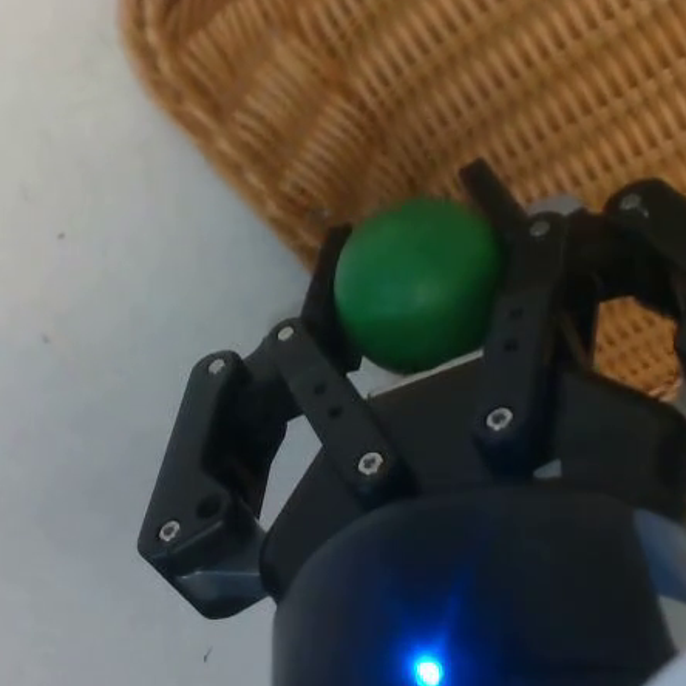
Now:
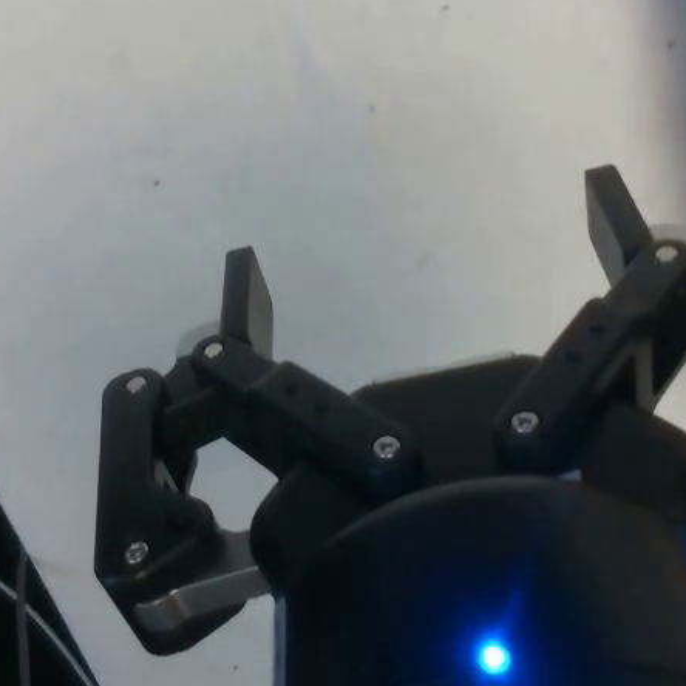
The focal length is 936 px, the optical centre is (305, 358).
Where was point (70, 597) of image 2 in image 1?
out of view
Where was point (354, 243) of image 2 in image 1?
[102, 451]
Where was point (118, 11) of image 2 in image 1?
out of view
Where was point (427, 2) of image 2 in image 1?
[38, 239]
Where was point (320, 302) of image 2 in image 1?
[102, 506]
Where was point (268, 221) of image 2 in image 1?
[12, 455]
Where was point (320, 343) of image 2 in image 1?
[124, 540]
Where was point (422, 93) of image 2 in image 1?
[83, 314]
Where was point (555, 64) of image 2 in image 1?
[189, 255]
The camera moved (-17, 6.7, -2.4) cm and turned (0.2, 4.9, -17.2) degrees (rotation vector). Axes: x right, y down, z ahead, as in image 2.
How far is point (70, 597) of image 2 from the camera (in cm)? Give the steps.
Same point in image 1: out of view, so can't triangulate
Estimated depth ≈ 68.9 cm
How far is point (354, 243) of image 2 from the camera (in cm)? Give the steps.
Same point in image 1: (102, 451)
Lens distortion: small
Without the rotation = (102, 451) rotated by (-0.2, -4.9, 17.2) degrees = (-2, 379)
Parallax in x = -2 − 354 = -356 px
Pixels from centre = -2 − 305 = -307 px
Depth = (focal length × move right − pixels from centre × move ahead) ÷ parallax = (936 × (-17) − (-307) × (-2.4)) ÷ (-356) = (-15912 − 736.8) ÷ (-356) = -16648.8 ÷ (-356) = 46.8 cm
